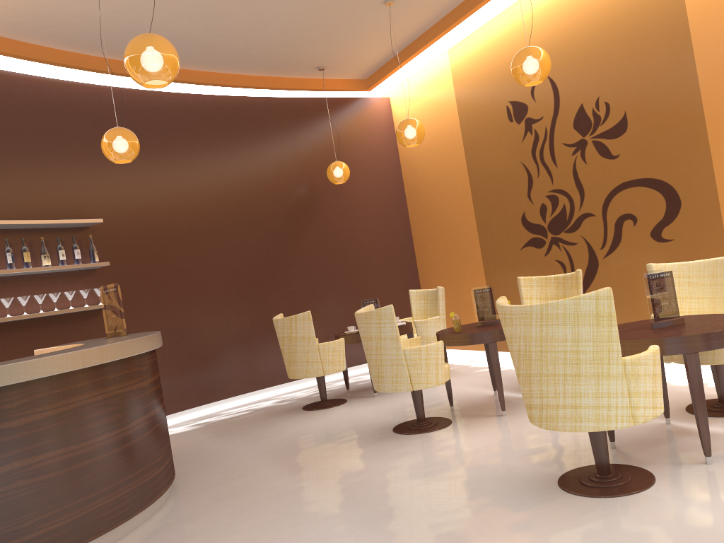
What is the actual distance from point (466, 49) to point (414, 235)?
2704 millimetres

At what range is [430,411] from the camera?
5.48 meters

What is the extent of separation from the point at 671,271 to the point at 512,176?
3535mm

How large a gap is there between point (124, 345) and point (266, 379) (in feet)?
13.7

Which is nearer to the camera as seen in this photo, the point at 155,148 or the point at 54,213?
the point at 54,213

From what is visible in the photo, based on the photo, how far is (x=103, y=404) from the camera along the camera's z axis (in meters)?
3.54

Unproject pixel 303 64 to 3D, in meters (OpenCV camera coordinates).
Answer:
(-0.73, -2.58, 7.81)

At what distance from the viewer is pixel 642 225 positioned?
18.5ft

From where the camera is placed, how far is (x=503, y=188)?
23.6 feet

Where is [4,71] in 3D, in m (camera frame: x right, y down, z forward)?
(-3.47, -1.94, 6.09)

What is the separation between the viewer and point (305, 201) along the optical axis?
27.4ft

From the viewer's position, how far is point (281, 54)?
7.35 metres

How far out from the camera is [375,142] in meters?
8.94

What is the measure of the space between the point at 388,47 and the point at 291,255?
287cm

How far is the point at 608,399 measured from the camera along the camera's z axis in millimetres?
2918

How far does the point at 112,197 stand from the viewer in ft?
22.3

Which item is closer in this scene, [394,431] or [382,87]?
[394,431]

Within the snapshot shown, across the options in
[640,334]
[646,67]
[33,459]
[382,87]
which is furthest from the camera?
[382,87]

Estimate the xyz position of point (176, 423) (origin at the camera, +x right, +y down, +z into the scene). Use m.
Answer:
(-2.04, 1.68, 6.89)

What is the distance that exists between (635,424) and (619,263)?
327 centimetres

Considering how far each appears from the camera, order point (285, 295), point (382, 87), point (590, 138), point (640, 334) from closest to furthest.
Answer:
1. point (640, 334)
2. point (590, 138)
3. point (285, 295)
4. point (382, 87)

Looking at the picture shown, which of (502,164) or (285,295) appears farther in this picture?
(285,295)

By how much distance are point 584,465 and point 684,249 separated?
263cm
